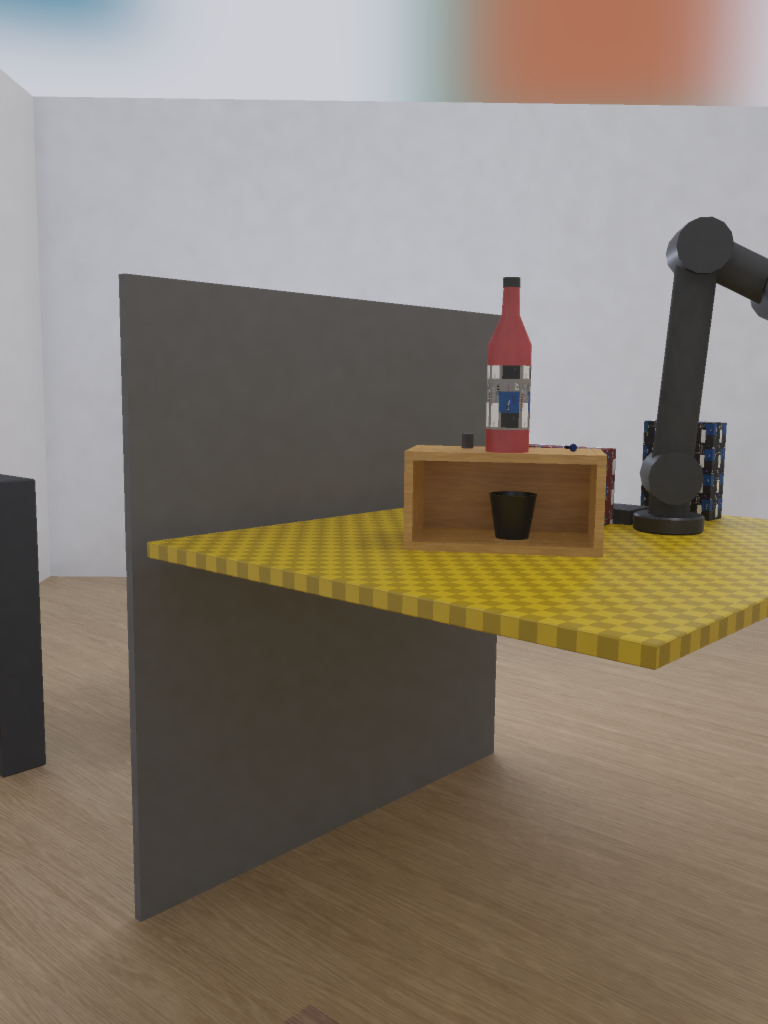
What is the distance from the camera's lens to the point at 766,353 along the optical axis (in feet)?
16.463

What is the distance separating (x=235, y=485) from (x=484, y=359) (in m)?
0.891

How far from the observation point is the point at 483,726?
266.4 cm

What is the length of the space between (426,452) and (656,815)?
1.252m

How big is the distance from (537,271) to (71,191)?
246.2 cm

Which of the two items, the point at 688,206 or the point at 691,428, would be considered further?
the point at 688,206

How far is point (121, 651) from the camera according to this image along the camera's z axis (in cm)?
370.7

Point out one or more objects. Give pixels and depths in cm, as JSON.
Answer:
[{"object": "cup", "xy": [512, 514], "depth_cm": 167.8}]

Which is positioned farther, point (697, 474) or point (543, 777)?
point (543, 777)

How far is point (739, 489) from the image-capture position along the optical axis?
5.113m

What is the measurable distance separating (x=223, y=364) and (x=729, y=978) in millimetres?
1477

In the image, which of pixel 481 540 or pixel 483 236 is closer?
pixel 481 540

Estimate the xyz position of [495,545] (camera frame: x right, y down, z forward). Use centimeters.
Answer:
(19.5, 5.8, 164.0)

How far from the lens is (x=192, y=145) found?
4.852 m

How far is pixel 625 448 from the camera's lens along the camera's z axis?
5078 mm

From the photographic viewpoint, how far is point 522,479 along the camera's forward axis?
179.6 centimetres

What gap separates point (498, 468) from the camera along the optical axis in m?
1.800

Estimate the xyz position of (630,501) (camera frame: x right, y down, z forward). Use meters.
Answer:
(1.341, -0.057, 5.116)
